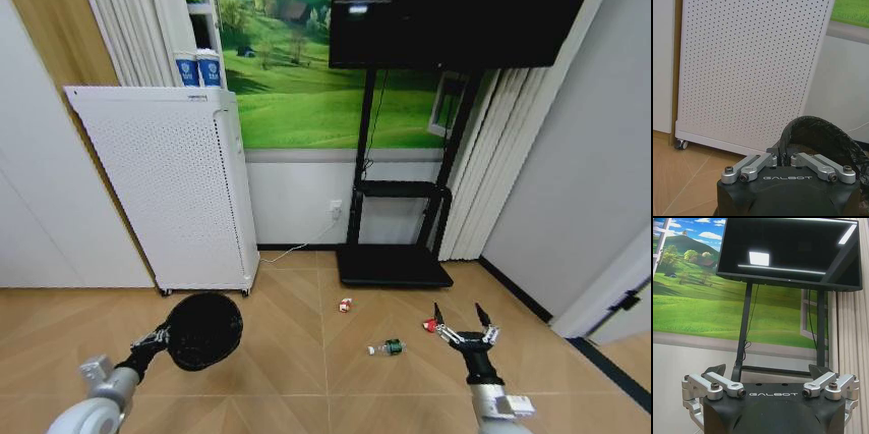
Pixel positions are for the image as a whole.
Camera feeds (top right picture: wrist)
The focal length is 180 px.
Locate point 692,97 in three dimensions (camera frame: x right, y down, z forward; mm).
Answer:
(-284, -43, 756)

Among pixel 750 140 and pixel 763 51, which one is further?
pixel 750 140

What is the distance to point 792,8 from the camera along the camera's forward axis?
60.5cm

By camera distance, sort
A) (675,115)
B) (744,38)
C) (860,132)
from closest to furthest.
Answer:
(744,38)
(675,115)
(860,132)

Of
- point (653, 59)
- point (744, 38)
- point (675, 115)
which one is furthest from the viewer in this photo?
point (675, 115)

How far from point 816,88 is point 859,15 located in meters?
0.478

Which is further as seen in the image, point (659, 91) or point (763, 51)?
point (659, 91)

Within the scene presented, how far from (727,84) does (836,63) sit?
0.721 meters

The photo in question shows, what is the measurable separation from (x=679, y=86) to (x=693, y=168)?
343 mm

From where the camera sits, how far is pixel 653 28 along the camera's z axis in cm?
69.0

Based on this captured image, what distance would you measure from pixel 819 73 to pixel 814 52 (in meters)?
0.500

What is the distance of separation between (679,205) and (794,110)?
1.679 ft

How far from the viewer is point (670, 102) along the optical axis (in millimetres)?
775

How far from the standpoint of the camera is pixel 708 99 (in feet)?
2.453

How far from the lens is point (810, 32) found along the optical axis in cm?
61.7

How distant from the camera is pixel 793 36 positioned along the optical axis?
629mm

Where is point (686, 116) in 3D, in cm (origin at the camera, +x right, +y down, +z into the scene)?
(-32.3, 3.9, 78.8)

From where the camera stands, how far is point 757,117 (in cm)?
73.6

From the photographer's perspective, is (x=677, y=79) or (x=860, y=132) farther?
(x=860, y=132)

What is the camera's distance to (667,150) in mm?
818

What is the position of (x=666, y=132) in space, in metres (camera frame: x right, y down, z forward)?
(-0.434, 0.115, 0.840)

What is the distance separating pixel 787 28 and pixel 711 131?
0.520m

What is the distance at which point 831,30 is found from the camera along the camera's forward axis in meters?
1.021
